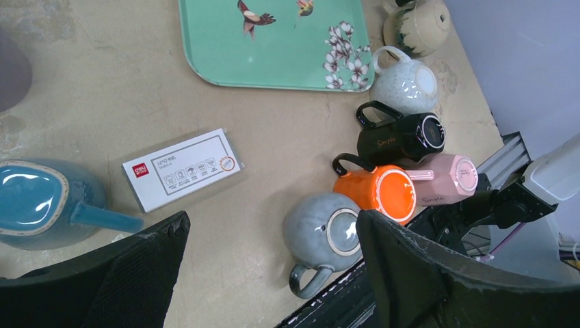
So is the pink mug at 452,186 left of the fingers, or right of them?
right
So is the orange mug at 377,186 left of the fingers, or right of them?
right
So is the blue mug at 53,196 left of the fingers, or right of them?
left
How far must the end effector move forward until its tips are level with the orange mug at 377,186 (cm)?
about 15.1 cm
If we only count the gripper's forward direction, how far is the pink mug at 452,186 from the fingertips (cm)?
about 17.3 cm
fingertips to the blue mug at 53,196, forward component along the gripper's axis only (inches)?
about 1.7 in
